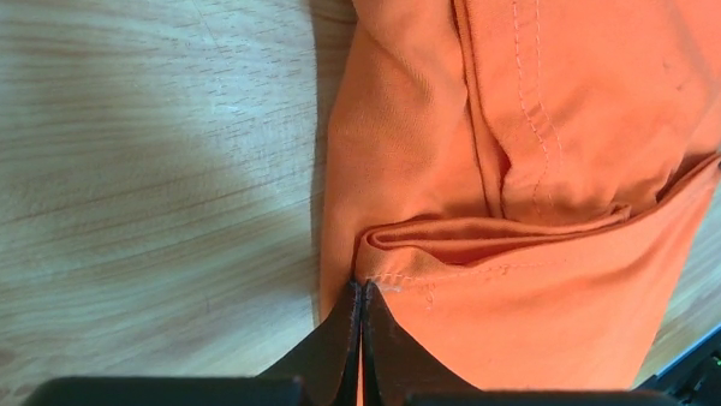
<question>Please report the left/right offset of the orange cloth at pixel (536, 109) from the gripper. Answer in centimetres. Roughly is fine.</question>
<answer>Right by 5 cm.</answer>
<question>How far ahead of the fingertips, along the gripper's axis, is the orange cloth at pixel (536, 109)? Answer in centimetres. Roughly is fine.</question>
<answer>4 cm.</answer>
